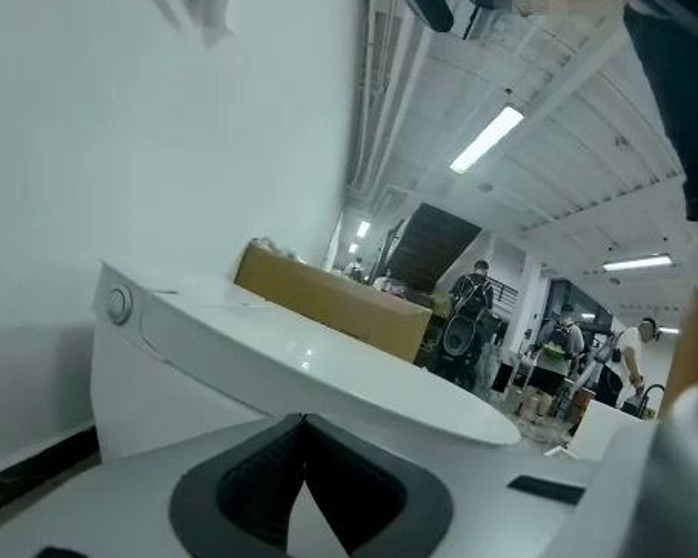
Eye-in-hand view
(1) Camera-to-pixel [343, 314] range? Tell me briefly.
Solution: It's roughly 0.86 m from the lens.
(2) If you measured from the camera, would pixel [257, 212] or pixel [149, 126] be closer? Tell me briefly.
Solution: Pixel [149, 126] sits closer.
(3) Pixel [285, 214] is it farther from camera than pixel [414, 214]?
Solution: No
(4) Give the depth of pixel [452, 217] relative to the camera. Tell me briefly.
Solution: It's roughly 3.88 m from the lens.
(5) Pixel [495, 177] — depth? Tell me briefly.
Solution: Maybe 2.79 m.
